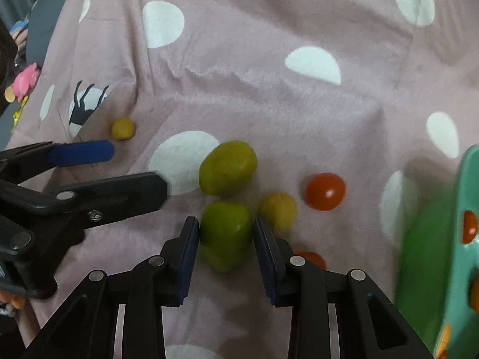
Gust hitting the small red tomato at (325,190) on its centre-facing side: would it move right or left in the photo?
right
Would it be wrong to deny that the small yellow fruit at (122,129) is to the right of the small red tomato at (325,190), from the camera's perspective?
no
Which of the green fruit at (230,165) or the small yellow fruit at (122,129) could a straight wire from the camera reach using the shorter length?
the green fruit
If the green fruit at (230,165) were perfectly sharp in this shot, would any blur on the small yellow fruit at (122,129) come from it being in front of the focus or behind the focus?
behind the focus
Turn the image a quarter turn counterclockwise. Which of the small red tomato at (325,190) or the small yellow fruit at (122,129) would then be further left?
the small yellow fruit
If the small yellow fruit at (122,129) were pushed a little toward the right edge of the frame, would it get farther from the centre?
no
